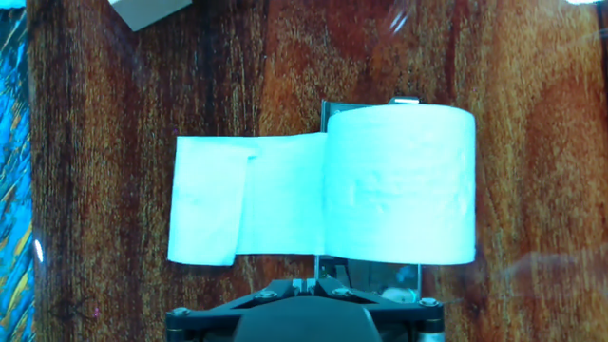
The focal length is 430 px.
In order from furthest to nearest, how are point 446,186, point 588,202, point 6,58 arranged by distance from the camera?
point 588,202 → point 6,58 → point 446,186

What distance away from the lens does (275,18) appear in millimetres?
399

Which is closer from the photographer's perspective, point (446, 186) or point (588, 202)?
point (446, 186)

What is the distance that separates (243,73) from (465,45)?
21.5cm

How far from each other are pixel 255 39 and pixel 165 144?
0.414 ft

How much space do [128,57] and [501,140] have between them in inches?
13.93

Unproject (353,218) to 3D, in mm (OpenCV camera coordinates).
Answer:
(32, 28, 295)

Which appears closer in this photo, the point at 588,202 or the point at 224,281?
the point at 224,281

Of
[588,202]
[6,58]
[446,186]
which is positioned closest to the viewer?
[446,186]

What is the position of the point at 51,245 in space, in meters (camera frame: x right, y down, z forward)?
(-0.219, 0.059, 0.368)

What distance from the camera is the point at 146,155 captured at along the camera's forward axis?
0.38m

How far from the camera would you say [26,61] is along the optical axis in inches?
14.72

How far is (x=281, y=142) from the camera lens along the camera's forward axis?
0.39 metres

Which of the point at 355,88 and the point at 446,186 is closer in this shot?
the point at 446,186

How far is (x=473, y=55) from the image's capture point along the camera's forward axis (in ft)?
1.36

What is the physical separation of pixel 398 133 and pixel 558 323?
10.75 inches

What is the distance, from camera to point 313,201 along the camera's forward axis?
0.39 meters

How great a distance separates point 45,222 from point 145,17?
0.644ft

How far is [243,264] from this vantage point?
1.258ft

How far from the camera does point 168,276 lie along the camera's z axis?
0.38 m

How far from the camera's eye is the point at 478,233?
405mm

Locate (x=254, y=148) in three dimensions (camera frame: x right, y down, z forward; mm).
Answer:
(-48, -26, 386)
